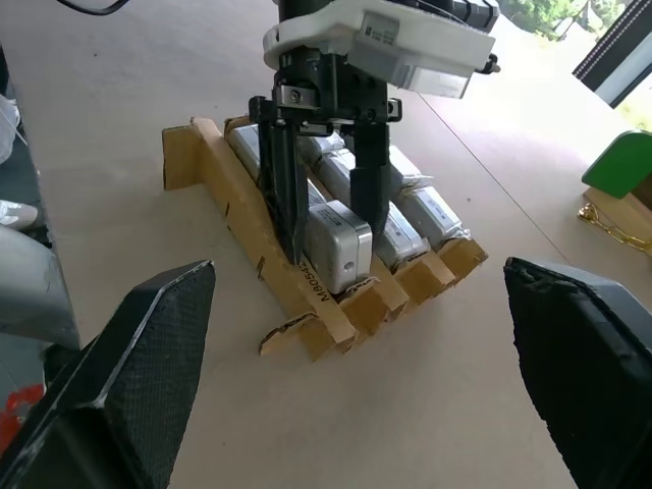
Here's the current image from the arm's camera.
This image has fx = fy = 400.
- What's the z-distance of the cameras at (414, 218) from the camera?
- The cameras at (414, 218) sits about 29.0 centimeters away.
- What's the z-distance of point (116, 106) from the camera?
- Point (116, 106) sits about 32.4 centimeters away.
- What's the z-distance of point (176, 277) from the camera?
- Point (176, 277) sits about 8.2 centimeters away.
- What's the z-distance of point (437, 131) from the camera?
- Point (437, 131) sits about 45.7 centimeters away.
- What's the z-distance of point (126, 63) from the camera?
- Point (126, 63) sits about 35.5 centimeters away.
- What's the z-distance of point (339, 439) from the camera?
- Point (339, 439) sits about 21.7 centimeters away.
